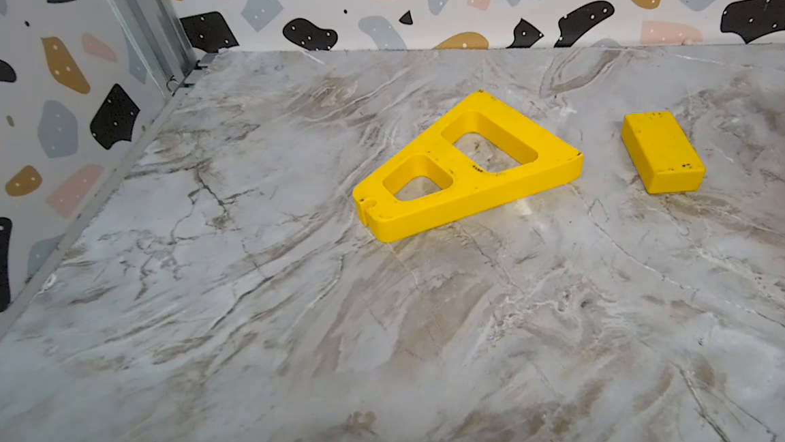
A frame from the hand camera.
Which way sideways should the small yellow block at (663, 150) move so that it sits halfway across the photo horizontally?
left
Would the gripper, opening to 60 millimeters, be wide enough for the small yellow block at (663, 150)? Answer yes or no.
Yes.
